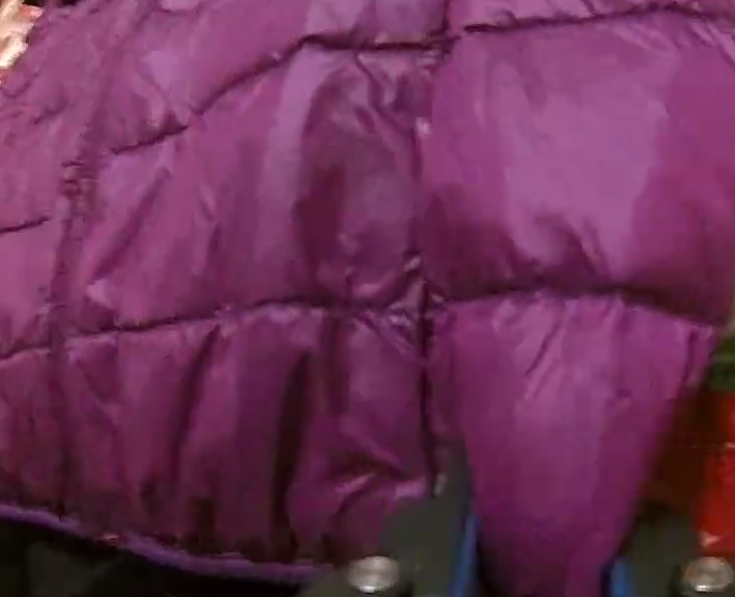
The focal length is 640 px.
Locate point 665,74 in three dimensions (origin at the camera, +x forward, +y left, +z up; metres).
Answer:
(0.098, -0.050, 0.040)

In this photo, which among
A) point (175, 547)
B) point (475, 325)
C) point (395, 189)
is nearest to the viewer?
point (475, 325)

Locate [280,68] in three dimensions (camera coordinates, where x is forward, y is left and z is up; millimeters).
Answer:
(152, 24, 56)

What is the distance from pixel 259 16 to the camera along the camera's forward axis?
0.547 feet

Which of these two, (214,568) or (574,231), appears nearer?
(574,231)

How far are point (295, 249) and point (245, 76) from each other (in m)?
0.062

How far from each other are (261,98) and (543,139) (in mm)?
77

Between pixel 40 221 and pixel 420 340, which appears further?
pixel 40 221

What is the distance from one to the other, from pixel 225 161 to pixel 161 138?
42mm

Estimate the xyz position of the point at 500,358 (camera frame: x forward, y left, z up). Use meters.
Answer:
(0.098, -0.021, -0.009)

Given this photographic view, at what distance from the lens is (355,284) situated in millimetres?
125

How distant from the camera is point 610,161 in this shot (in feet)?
0.316

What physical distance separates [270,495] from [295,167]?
70mm

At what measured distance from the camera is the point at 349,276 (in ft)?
0.412

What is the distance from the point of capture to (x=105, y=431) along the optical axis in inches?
6.43

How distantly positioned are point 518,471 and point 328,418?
4.6cm

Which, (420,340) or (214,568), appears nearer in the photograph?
(420,340)

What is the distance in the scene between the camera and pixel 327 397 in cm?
12.4

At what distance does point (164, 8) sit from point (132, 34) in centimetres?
2.2

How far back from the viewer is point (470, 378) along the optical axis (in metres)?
0.102

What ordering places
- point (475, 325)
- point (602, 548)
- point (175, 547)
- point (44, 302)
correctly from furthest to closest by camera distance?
point (44, 302) > point (175, 547) > point (475, 325) > point (602, 548)

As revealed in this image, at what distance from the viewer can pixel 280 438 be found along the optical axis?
12.9cm

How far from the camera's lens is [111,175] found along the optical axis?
0.190 meters
